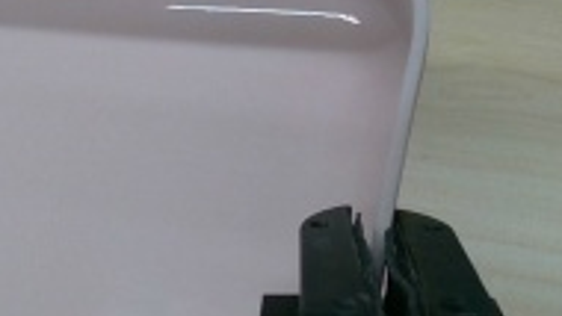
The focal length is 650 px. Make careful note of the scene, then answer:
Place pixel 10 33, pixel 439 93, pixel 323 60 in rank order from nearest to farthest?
pixel 323 60, pixel 10 33, pixel 439 93

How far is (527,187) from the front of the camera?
0.242 meters

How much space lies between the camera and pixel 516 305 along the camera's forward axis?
0.734ft

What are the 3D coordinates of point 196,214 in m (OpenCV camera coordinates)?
(-0.024, 0.016, 0.186)

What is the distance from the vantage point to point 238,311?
0.176m

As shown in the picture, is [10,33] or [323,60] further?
[10,33]

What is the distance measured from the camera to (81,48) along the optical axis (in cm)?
20.9

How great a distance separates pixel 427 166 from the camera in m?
0.257

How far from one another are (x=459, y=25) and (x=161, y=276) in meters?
0.176

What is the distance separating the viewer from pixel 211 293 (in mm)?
180

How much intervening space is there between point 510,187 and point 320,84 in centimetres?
10.4

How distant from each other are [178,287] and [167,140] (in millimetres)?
44

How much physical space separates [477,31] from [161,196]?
0.164 metres

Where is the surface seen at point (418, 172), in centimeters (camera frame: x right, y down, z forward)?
(5.6, 0.6, 25.7)

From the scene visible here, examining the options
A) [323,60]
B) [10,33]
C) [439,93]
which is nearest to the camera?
[323,60]

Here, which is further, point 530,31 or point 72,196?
point 530,31

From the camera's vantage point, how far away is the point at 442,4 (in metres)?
0.291

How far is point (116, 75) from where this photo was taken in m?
0.203

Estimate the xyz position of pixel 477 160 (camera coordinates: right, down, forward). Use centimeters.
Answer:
(7.8, 0.1, 25.3)

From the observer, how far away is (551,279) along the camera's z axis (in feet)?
0.737

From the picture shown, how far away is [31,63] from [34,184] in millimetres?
39

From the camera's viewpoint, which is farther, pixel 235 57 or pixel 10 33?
pixel 10 33

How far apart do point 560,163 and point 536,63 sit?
4.7 centimetres
